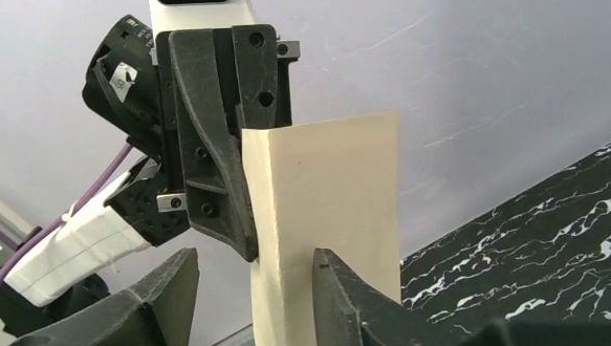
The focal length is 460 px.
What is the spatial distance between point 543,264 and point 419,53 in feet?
1.130

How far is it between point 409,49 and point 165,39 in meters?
0.526

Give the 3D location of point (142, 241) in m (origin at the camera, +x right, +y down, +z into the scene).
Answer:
(-0.138, 0.058, 0.371)

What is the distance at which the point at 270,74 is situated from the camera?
226 millimetres

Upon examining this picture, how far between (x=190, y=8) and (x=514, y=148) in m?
0.668

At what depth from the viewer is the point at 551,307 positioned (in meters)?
0.575

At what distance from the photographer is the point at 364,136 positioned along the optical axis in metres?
0.155

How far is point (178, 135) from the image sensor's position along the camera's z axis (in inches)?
9.57

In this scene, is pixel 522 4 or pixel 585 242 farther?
pixel 522 4

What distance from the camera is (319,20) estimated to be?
2.183 feet

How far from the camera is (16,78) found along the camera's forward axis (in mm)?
667

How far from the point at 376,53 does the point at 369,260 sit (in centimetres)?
57.7

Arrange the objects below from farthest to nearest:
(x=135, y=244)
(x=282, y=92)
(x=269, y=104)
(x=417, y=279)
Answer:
(x=417, y=279)
(x=135, y=244)
(x=282, y=92)
(x=269, y=104)

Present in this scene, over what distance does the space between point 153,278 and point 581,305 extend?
0.596 metres

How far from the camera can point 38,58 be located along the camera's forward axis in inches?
25.90

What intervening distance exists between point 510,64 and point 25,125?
29.90 inches

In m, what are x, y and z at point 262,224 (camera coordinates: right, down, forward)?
(-0.016, 0.019, 0.164)

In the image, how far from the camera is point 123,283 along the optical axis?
83.9 cm

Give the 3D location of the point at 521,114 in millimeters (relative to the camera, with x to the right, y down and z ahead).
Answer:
(342, -91, 751)

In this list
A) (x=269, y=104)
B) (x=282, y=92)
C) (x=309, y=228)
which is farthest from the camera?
(x=282, y=92)

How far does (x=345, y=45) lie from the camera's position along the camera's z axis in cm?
68.3

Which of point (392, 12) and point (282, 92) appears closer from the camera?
point (282, 92)
